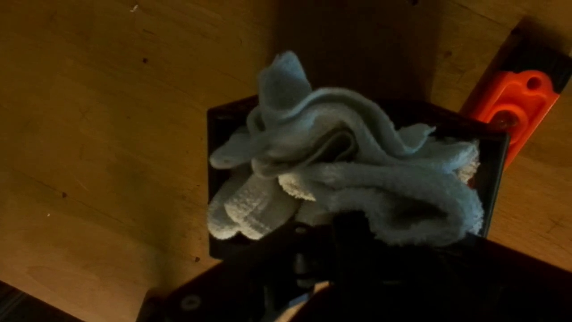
[request] Camera-to-spot at column 235, row 51 range?
a. 39.1 cm
b. 27.5 cm
[reply] b
[request] Camera-to-spot at column 196, row 263 range?
a. 34.4 cm
b. 7.3 cm
c. 3.4 cm
d. 15.9 cm
[reply] a
[request] Camera-to-spot at column 521, row 102 range?
a. 110.4 cm
b. 24.1 cm
c. 51.6 cm
d. 236.2 cm
[reply] b
[request] Camera-to-spot at column 349, row 87 range?
a. 15.3 cm
b. 4.9 cm
c. 8.7 cm
d. 27.0 cm
[reply] d
[request] Camera-to-spot at column 6, row 188 range?
a. 8.2 cm
b. 72.4 cm
c. 16.9 cm
d. 35.0 cm
[reply] d
